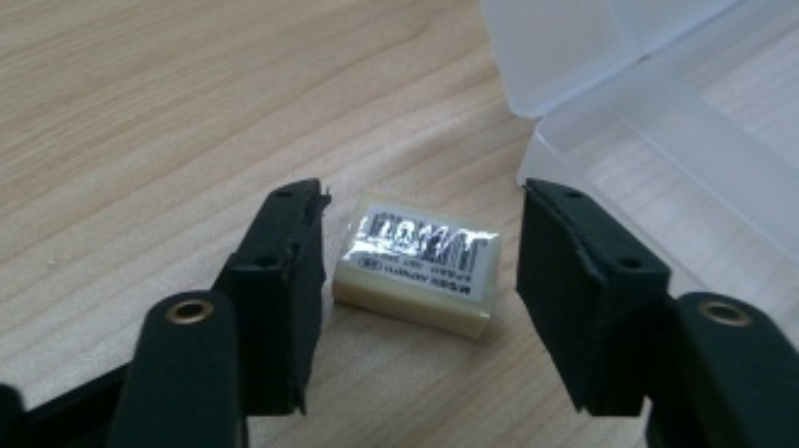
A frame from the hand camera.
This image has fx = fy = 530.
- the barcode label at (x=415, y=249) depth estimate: 11.0 centimeters
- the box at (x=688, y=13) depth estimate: 14.5 centimeters
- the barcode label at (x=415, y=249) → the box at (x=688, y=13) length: 10.6 centimeters
